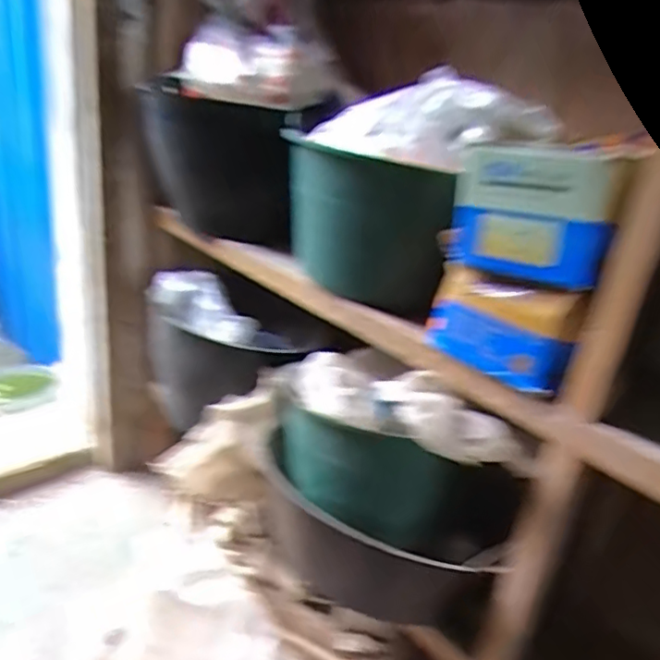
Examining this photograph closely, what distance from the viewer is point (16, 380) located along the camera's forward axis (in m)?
1.844

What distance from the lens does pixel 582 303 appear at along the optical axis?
1.530 feet

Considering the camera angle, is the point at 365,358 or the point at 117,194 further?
the point at 117,194

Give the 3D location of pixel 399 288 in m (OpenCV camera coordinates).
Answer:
(0.083, -0.049, 0.707)

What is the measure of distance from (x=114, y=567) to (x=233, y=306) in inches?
18.06

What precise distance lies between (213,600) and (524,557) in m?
0.395

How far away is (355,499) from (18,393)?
156.5cm

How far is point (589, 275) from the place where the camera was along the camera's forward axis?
17.92 inches

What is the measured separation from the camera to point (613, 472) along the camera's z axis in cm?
48.8

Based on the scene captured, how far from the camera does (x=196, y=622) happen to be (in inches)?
29.69

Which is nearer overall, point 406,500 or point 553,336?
point 553,336

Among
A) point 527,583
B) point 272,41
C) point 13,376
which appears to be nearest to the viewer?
point 527,583

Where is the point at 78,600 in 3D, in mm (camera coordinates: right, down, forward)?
(-387, 415, 911)

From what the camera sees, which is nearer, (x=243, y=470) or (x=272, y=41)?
(x=272, y=41)

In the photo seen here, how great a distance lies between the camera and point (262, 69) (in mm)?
716

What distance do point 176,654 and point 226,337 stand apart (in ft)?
1.402

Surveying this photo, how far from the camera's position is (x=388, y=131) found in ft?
1.847

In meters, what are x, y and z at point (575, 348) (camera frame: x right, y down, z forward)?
(0.197, 0.015, 0.477)

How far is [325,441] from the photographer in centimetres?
65.7

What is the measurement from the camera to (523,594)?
58.2cm

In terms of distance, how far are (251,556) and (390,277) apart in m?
0.534

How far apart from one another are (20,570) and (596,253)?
945 mm

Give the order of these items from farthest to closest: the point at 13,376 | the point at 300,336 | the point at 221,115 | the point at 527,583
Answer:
the point at 13,376 → the point at 300,336 → the point at 221,115 → the point at 527,583
